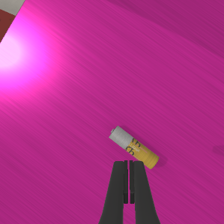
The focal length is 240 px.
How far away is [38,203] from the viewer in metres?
0.265

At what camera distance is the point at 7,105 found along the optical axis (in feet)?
0.837

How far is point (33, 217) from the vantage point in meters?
0.269

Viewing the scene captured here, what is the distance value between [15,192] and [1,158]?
0.040 metres

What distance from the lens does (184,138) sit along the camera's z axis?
226 mm

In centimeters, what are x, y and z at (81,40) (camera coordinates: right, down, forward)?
(-3.0, -6.9, 23.0)

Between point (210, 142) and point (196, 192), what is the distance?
2.02 inches

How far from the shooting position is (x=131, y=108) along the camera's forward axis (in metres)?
0.231

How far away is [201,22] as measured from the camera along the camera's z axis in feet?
0.682

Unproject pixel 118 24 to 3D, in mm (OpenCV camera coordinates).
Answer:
(7, -82, 222)

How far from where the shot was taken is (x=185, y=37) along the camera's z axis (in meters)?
0.212

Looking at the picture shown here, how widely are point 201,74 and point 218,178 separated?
100mm

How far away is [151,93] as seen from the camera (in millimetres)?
226
